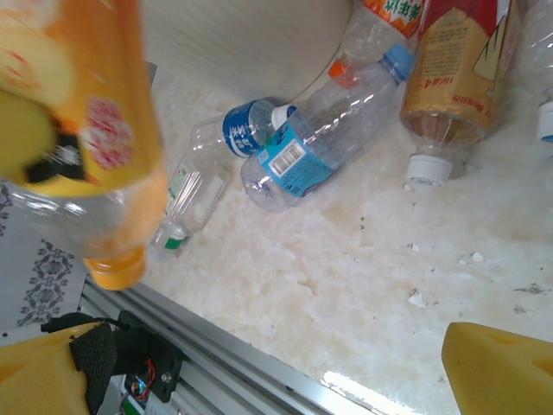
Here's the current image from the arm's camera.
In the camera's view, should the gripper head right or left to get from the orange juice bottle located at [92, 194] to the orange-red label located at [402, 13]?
right

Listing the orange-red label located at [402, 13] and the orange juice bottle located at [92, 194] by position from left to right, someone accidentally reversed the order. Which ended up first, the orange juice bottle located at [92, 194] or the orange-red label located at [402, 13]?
the orange-red label

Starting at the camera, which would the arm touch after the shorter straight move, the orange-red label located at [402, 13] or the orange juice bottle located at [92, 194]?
the orange juice bottle

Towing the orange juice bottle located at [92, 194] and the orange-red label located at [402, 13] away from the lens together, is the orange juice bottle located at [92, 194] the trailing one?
yes

